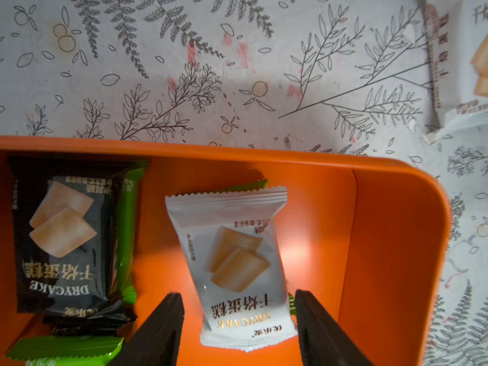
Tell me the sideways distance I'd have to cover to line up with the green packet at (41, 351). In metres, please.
0.097 m to the left

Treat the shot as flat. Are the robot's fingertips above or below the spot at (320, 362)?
Above

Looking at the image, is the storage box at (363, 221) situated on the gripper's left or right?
Right

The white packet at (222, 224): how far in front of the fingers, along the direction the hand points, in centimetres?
1.8 cm

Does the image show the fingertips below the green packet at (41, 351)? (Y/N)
N

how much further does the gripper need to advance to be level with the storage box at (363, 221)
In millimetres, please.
35 mm

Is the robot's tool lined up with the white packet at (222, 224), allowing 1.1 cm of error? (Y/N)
N

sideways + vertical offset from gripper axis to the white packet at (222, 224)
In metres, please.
0.005 m to the left / 0.027 m up

